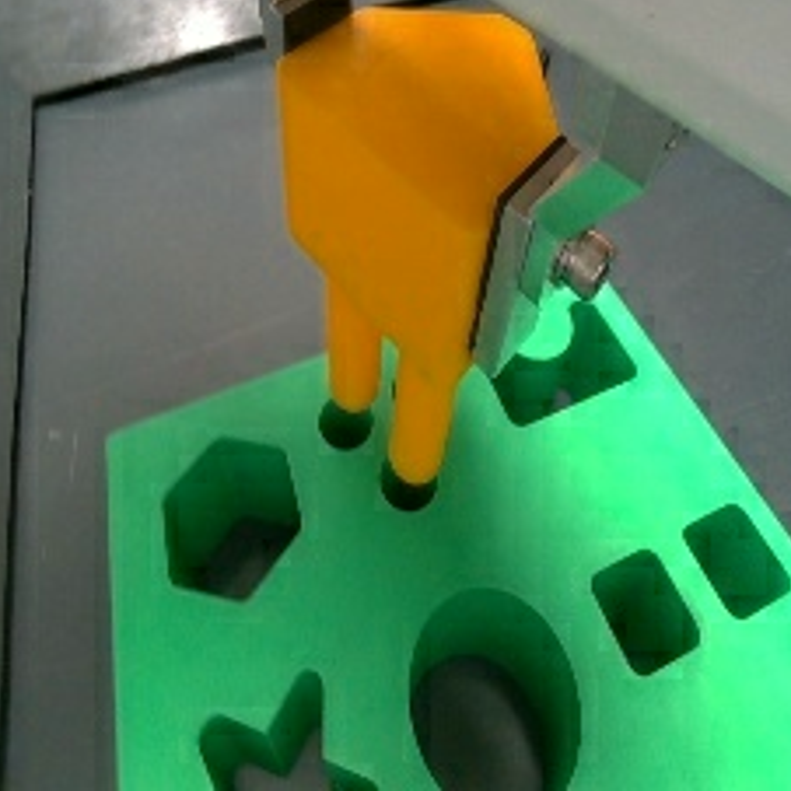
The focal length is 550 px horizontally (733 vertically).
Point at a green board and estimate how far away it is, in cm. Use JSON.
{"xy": [586, 533], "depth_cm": 19.5}
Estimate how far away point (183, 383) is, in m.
0.298
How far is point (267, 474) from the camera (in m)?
0.230
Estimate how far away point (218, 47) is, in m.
0.473
